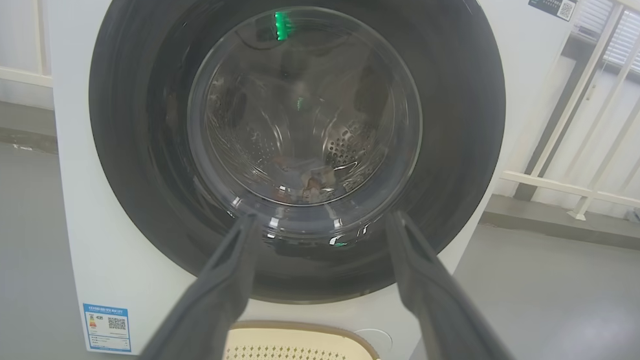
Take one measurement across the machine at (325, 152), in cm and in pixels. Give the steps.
True size ≈ 56.8 cm
Endpoints: (59, 152), (508, 152)
Apparent size = 508 − 59 = 449 px
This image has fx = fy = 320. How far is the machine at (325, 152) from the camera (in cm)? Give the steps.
Depth = focal length × true size / apparent size = 320 × 56.8 / 449 = 40.5 cm
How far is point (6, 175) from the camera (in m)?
0.857
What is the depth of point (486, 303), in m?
0.852
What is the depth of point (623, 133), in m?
1.249
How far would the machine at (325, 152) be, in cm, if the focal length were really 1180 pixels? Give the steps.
Depth = focal length × true size / apparent size = 1180 × 56.8 / 449 = 149.3 cm
